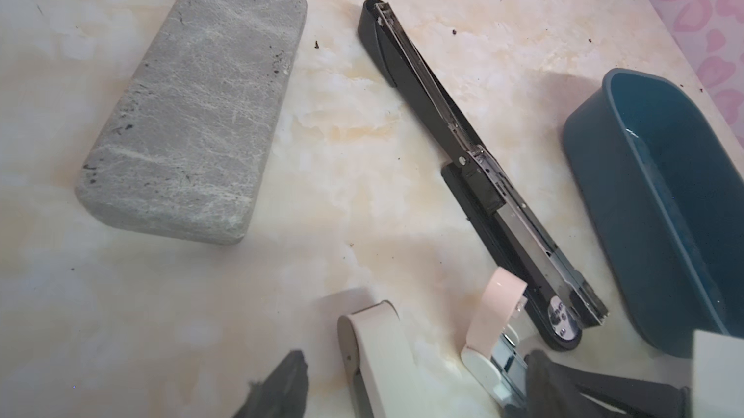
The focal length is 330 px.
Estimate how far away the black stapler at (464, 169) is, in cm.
24.2
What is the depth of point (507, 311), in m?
0.177
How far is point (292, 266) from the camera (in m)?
0.185
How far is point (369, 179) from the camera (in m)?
0.227
